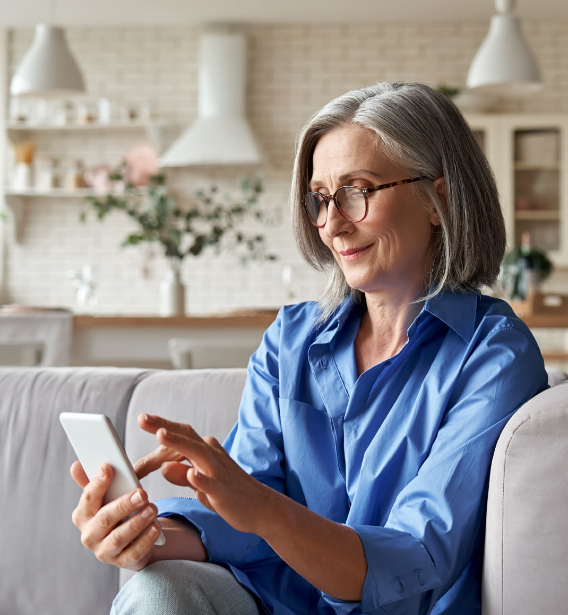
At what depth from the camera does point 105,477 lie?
1.03m

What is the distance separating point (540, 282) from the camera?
390 cm

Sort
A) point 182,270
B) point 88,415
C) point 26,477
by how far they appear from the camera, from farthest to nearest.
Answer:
1. point 182,270
2. point 26,477
3. point 88,415

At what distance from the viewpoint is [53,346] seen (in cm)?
295

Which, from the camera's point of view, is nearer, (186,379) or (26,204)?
(186,379)

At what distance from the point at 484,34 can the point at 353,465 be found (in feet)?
18.1

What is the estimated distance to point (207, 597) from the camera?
3.70ft

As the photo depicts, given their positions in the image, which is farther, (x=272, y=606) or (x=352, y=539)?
(x=272, y=606)

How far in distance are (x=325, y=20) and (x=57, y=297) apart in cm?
303

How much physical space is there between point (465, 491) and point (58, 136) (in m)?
5.77

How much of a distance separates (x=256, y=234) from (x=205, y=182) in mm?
605

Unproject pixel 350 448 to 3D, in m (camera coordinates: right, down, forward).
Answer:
(0.11, 0.23, 1.26)

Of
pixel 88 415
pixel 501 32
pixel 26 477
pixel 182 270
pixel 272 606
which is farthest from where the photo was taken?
pixel 182 270

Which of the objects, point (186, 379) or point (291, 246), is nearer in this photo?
point (186, 379)

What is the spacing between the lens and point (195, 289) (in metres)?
6.09

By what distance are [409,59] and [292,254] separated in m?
1.75

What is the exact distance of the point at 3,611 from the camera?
1.68 m

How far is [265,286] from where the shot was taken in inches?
240

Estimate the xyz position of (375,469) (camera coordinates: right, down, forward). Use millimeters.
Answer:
(141, 251, 1210)

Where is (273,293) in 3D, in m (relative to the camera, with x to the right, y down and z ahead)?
(-0.08, -0.11, 6.10)

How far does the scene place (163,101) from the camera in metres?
6.17

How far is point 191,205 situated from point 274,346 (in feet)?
15.9

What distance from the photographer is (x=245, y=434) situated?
1360 millimetres
